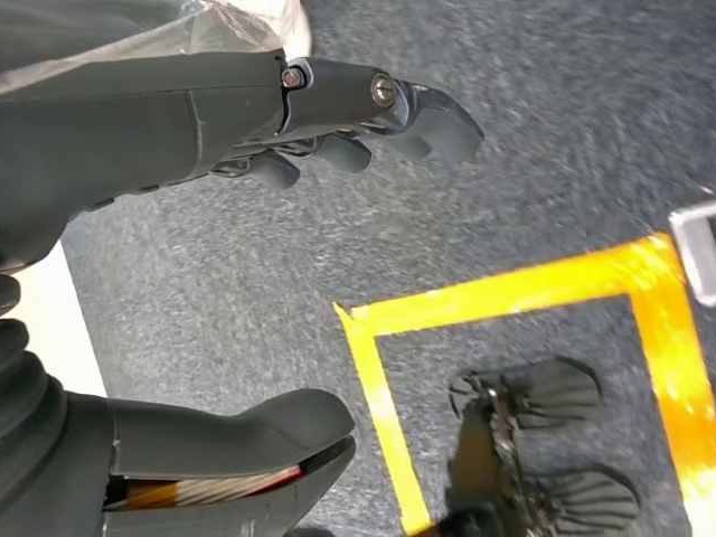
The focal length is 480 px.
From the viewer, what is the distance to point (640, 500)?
0.709 m

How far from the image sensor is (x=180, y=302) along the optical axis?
4.461 ft

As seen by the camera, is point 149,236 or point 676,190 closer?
point 676,190

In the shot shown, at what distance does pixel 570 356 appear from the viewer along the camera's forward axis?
729 mm

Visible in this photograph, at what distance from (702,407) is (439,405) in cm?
40.3

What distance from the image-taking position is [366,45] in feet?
2.717

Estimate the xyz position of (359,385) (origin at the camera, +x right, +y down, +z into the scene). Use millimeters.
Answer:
(3, 244, 1004)

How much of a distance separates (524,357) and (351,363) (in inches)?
14.45

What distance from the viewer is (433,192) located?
81.1 centimetres

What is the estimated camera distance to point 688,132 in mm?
591

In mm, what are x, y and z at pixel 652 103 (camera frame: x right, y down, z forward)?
(368, -206, 606)

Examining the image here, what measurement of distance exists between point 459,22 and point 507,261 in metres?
0.368

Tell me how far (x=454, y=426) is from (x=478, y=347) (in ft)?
0.563

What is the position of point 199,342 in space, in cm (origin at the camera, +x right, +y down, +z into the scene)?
(-44.5, 21.0, 134.3)

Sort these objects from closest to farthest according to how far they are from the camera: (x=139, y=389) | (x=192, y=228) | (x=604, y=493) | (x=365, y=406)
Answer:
(x=604, y=493) → (x=365, y=406) → (x=192, y=228) → (x=139, y=389)

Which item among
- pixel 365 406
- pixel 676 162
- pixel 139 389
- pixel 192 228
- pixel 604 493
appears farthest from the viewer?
pixel 139 389

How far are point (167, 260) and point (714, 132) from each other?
1246mm

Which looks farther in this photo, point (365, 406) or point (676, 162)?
point (365, 406)

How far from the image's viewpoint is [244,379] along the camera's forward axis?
4.100 feet

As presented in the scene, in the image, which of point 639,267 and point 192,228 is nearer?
point 639,267

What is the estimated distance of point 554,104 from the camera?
2.207 ft

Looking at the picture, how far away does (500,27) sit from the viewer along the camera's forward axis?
69.5 cm

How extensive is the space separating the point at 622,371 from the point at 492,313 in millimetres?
201
